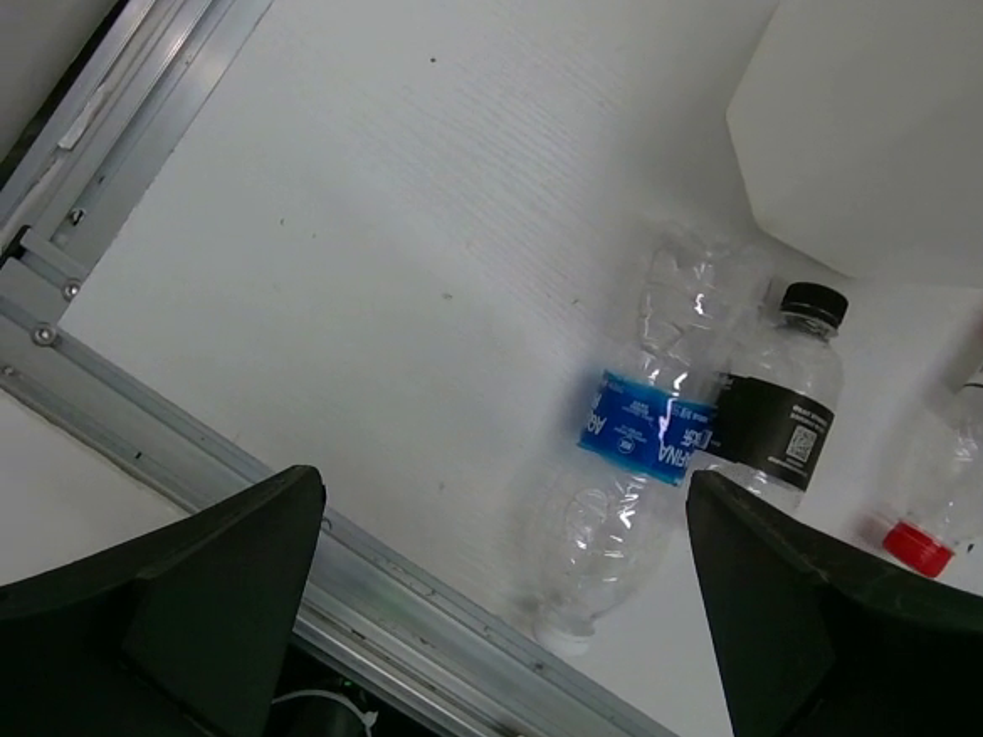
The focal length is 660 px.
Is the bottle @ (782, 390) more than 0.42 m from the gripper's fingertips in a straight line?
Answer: Nope
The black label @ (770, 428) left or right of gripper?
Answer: right
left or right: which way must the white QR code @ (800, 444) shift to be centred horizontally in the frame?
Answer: left
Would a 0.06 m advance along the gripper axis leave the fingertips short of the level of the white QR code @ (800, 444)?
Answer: Yep
